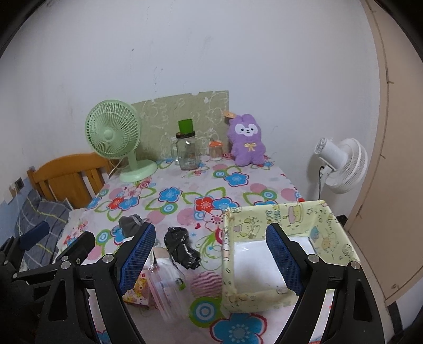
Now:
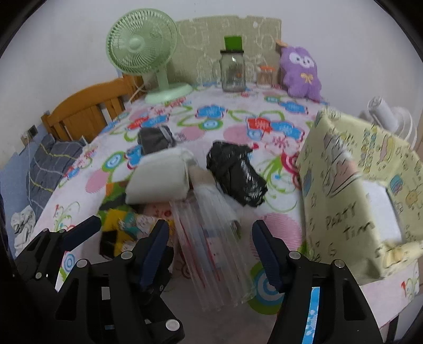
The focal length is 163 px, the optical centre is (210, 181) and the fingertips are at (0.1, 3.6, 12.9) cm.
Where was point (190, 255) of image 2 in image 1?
[156, 296]
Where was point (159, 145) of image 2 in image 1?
[134, 229]
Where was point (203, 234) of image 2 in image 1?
[161, 286]
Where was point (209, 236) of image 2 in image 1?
[164, 286]
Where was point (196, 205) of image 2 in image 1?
[157, 270]
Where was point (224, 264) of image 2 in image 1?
[173, 300]
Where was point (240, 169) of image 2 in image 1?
[182, 248]
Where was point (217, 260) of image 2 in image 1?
[169, 298]
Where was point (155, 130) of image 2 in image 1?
[130, 219]
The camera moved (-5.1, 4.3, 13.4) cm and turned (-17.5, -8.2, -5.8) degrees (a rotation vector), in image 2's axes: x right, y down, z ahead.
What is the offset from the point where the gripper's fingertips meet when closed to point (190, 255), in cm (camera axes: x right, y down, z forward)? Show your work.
Same point in image 1: (156, 296)
Lens distortion: too large to triangulate
Depth ≈ 12.2 cm
Right of the camera ≈ -1.6 cm
Down from the camera ≈ 6.0 cm
From the fingertips = (right, down, depth) − fingertips = (-1.6, 6.0, 12.2) − (0.1, 3.6, 12.9) = (-1.7, 2.4, -0.7) cm
If I closed now, would that point be between the fingertips? no
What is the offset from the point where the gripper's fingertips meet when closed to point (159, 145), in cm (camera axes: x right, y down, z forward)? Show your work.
Same point in image 1: (134, 229)
Lens distortion: too large to triangulate
Depth ≈ 24.4 cm
Right of the camera ≈ -7.9 cm
Down from the camera ≈ -5.6 cm
From the fingertips = (right, down, depth) − fingertips = (-7.9, -5.6, 24.4) − (0.1, 3.6, 12.9) = (-8.0, -9.2, 11.5) cm
If I closed now, would that point be between the fingertips? no
